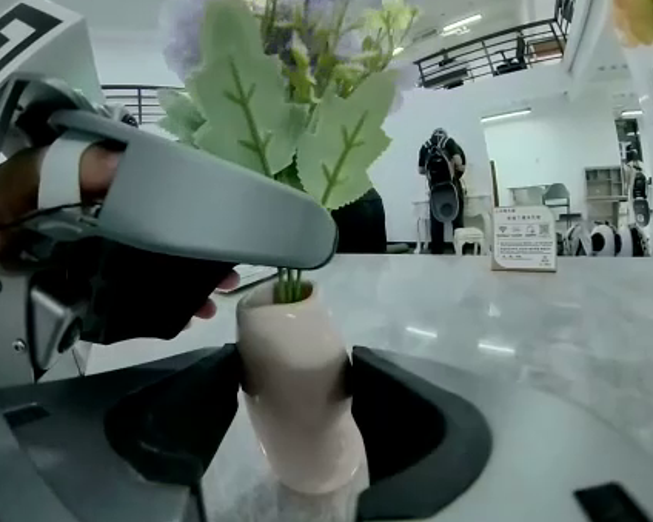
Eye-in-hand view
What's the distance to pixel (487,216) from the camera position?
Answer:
Roughly 2.5 m from the viewpoint.
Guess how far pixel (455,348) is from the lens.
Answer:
Looks like 0.2 m.
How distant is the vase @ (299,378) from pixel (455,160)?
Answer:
Just about 3.0 m.
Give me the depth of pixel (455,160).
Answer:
Approximately 2.4 m.
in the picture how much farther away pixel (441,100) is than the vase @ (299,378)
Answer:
Around 2.7 m, I think.
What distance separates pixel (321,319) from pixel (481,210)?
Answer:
They're about 3.1 m apart.
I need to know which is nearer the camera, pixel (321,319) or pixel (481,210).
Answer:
I'd say pixel (321,319).
